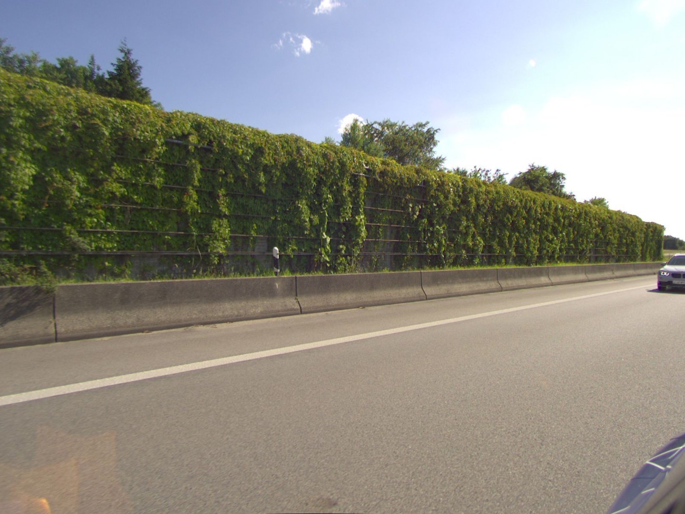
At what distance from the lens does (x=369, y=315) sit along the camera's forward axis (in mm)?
10016

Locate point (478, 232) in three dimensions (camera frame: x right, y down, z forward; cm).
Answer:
(591, -104, 1900)

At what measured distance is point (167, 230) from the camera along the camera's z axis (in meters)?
9.67

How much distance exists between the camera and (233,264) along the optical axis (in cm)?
1115

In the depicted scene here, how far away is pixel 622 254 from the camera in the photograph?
3475 cm

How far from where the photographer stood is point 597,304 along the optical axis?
12559 mm

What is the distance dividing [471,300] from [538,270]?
760 cm

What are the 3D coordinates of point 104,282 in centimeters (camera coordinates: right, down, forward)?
(-419, 42, 725)

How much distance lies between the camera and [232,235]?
36.3 feet

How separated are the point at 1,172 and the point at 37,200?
2.36 ft

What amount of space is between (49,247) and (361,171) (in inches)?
352

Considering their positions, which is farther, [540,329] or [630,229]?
[630,229]

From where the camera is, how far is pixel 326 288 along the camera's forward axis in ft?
35.3

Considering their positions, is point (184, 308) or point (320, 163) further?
point (320, 163)

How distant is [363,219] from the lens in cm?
1387

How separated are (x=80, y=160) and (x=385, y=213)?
31.4ft

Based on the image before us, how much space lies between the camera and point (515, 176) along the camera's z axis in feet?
254

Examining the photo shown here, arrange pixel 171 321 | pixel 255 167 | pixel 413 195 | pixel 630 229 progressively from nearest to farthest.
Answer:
pixel 171 321 < pixel 255 167 < pixel 413 195 < pixel 630 229

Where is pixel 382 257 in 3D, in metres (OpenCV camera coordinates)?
(1.39, 0.02, 15.19)

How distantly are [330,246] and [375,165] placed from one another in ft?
11.1

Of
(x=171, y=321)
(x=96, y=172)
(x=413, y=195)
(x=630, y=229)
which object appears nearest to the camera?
(x=171, y=321)

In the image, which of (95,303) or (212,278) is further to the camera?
(212,278)

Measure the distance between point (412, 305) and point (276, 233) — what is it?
4.20m
